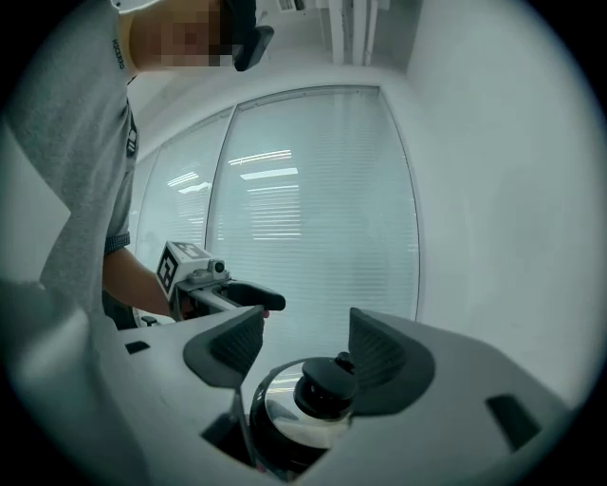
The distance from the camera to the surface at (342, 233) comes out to 23.0 inches.
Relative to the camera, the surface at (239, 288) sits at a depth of 8.6 inches.
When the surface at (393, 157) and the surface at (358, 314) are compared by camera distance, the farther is the surface at (393, 157).
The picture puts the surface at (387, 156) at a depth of 22.7 inches.
